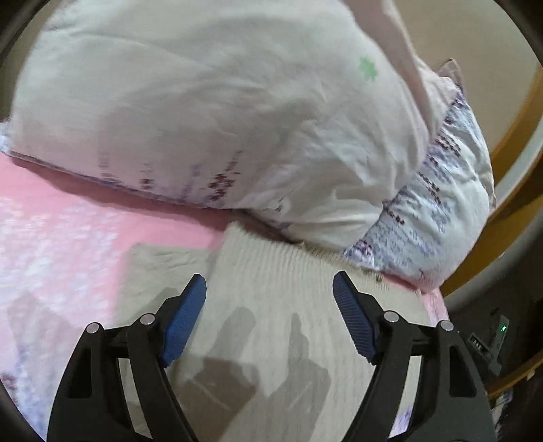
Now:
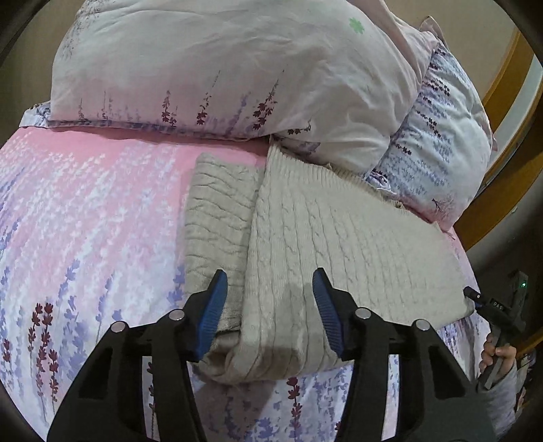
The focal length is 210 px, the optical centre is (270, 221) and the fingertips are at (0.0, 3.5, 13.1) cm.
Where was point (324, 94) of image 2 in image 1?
[305, 169]
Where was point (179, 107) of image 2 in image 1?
[121, 170]
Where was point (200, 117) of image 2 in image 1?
[145, 183]
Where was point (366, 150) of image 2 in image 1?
[351, 228]
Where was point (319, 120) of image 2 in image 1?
[294, 200]
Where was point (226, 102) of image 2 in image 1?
[173, 169]
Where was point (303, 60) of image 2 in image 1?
[281, 119]
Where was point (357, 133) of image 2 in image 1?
[342, 211]
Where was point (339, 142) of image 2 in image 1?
[317, 223]
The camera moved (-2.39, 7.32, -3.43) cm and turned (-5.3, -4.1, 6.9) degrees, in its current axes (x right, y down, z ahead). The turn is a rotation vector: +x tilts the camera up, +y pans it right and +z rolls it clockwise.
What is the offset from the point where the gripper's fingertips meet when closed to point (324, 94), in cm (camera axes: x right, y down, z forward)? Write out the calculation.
Match in image 1: (305, 169)
Lens distortion: too large to triangulate
Estimated depth ~ 18.1 cm
Right of the camera ~ 5.5 cm
Down from the camera ~ -13.0 cm
Offset = (right, down, depth) - fingertips = (5.5, -13.0, 18.1) - (0.0, 3.5, 13.1) = (5.5, -16.5, 5.0) cm
Is that point where the fingertips would close? no
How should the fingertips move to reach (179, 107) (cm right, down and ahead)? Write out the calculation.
Match in image 1: (121, 170)
Lens distortion: too large to triangulate
Estimated depth ~ 16.9 cm
Right of the camera ~ -8.9 cm
Down from the camera ~ -11.2 cm
Offset = (right, down, depth) - fingertips = (-8.9, -11.2, 16.9) - (0.0, 3.5, 13.1) = (-8.9, -14.7, 3.8) cm
Is that point where the fingertips would close? no
